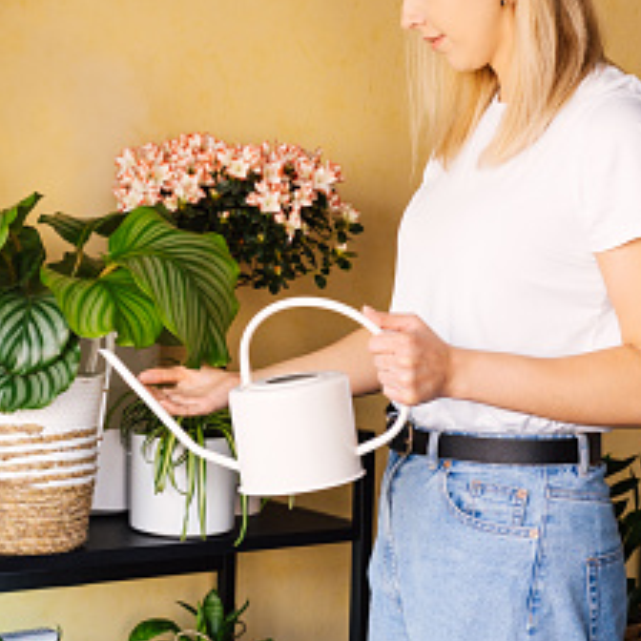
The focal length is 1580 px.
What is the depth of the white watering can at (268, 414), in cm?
152.7
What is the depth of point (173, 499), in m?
2.057
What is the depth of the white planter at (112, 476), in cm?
217.0
